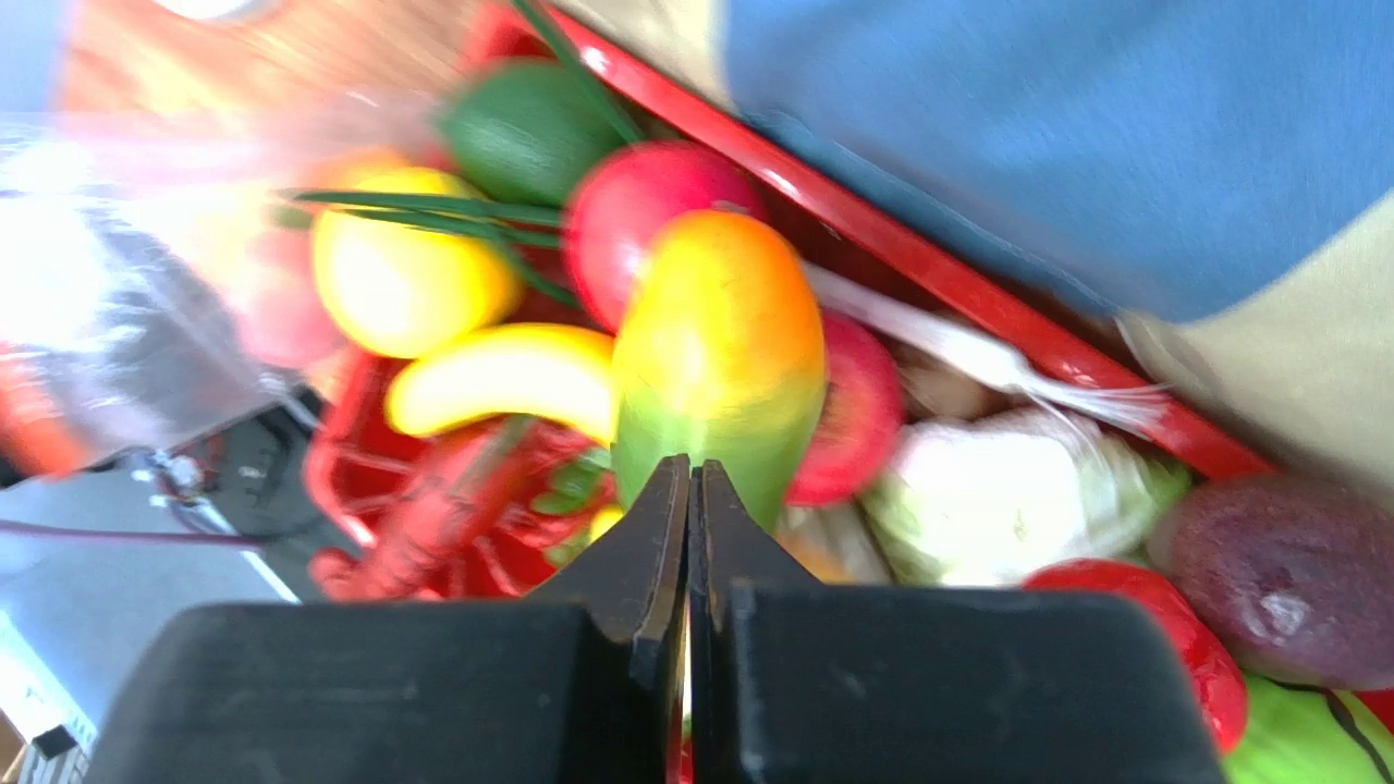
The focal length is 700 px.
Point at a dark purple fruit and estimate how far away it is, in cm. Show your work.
Location: (1270, 546)
Edge pixels: (1270, 475), (1270, 676)
Size in the image = 676 - 475 = 201 px
Physical size ≈ 5.4 cm
Distance = focal length * physical size / size in the image = 700 * 5.4 / 201 = 18.8 cm
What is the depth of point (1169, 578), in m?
0.200
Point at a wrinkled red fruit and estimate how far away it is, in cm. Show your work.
Location: (850, 453)
Edge pixels: (836, 502), (869, 332)
Size in the image = sqrt((869 - 836)^2 + (502 - 332)^2) = 173 px
Physical size ≈ 6.6 cm
Distance = focal length * physical size / size in the image = 700 * 6.6 / 173 = 26.7 cm
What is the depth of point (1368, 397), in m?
0.171
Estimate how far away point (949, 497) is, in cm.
26.2
